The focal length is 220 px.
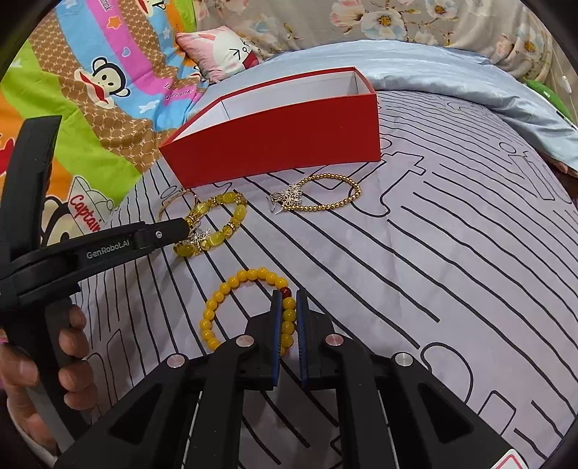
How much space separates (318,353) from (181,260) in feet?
0.486

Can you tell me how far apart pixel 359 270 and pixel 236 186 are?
152 millimetres

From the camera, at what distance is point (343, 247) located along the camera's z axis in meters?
0.143

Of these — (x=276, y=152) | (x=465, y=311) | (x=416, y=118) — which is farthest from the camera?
(x=416, y=118)

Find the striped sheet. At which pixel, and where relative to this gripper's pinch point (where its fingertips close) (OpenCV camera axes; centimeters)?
[452,289], offset (9.2, -1.0, -2.7)

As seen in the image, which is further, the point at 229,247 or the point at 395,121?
the point at 395,121

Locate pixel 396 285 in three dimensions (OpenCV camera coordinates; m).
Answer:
(0.061, 0.024, 0.117)

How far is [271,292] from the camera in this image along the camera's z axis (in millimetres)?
137

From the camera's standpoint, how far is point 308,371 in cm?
6.6

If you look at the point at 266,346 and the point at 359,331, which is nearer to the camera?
the point at 266,346

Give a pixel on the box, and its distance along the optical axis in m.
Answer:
[275, 141], 0.188 m

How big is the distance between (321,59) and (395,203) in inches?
27.88

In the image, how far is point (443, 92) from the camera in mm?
271

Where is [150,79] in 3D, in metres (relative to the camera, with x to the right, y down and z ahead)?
(-0.465, -0.542, 0.482)

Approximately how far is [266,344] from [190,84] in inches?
32.65

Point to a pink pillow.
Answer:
[220, 51]

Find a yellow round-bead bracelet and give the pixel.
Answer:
[242, 310]

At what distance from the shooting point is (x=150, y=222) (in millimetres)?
232

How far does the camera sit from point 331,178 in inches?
7.40

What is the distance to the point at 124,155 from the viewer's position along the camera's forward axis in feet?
1.241

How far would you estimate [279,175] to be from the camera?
0.210m
